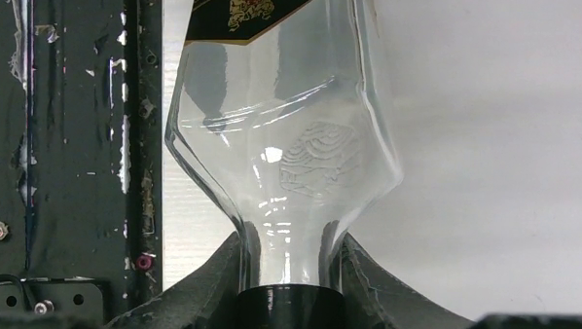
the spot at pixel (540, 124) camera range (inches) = 9.8
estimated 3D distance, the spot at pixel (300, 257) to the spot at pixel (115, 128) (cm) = 18.9
